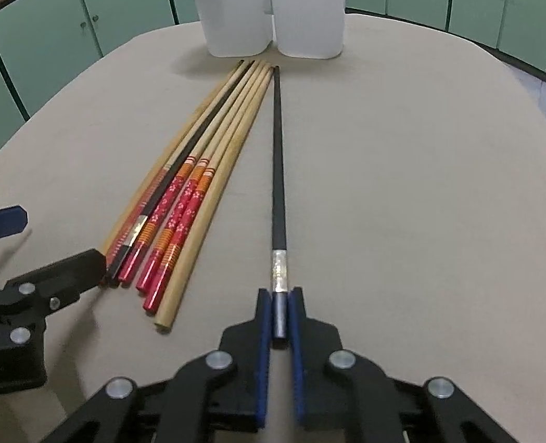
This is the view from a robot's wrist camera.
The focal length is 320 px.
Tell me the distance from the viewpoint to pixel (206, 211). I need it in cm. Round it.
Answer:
16 centimetres
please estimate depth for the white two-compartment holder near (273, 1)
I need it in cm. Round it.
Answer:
24 centimetres
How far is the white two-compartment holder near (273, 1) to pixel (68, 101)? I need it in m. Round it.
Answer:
0.26 metres
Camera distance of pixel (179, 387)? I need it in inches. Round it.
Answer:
3 inches
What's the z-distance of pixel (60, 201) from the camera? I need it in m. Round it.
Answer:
0.19 metres
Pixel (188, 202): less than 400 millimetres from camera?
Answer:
yes
